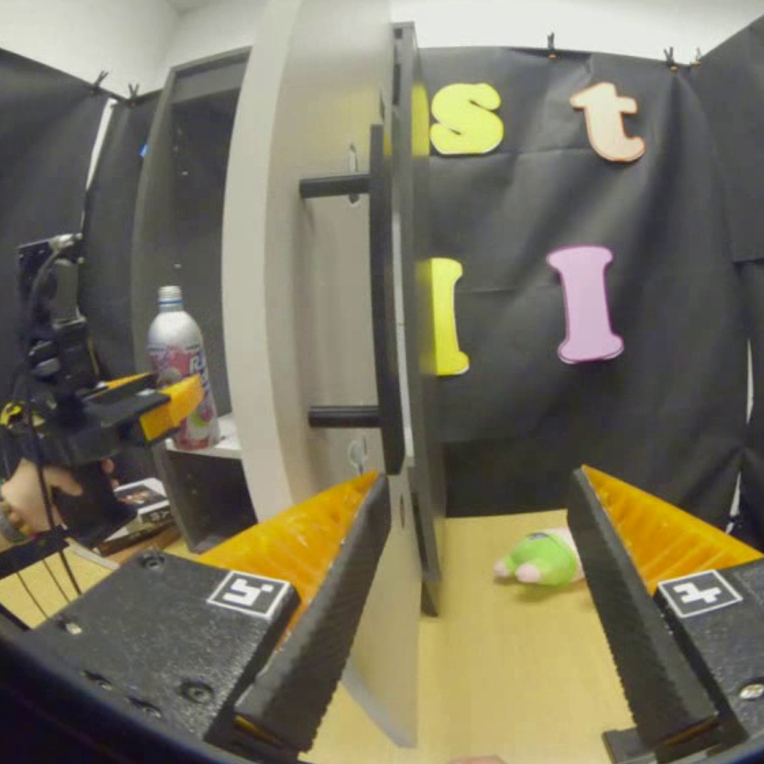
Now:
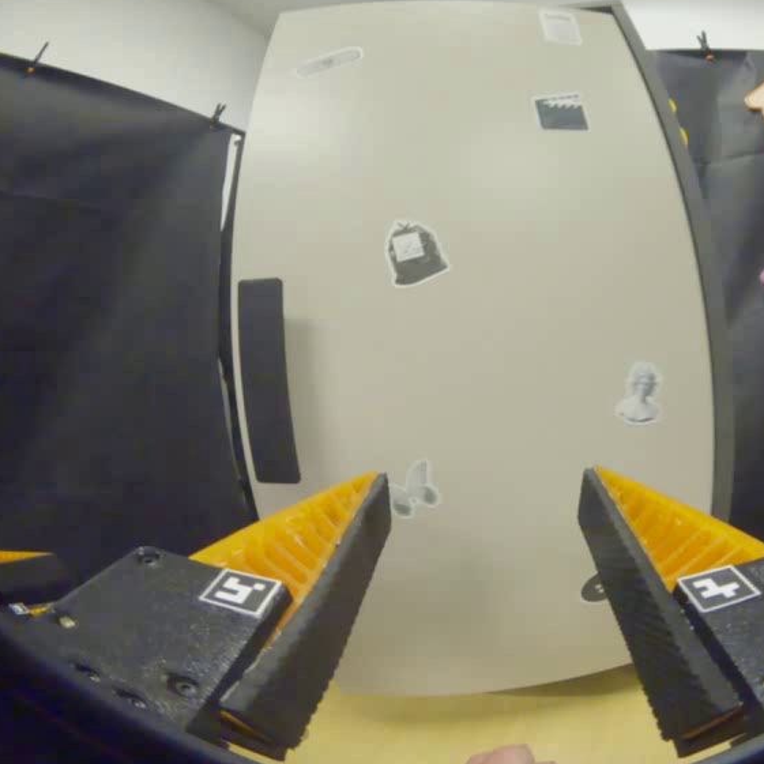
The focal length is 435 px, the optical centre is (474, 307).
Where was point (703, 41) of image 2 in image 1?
[550, 41]
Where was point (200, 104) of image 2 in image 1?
[87, 71]
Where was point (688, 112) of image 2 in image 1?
[511, 106]
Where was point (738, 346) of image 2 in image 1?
[520, 318]
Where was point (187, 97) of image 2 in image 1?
[78, 65]
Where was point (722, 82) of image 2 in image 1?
[555, 80]
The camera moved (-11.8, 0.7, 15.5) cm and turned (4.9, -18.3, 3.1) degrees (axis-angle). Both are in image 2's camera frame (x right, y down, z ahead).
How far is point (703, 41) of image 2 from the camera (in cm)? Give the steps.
In image 1: (550, 41)
Lens distortion: too large to triangulate
Estimated depth ~ 88.7 cm
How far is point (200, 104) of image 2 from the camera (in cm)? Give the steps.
In image 1: (87, 71)
Lens distortion: too large to triangulate
Estimated depth ~ 135.3 cm
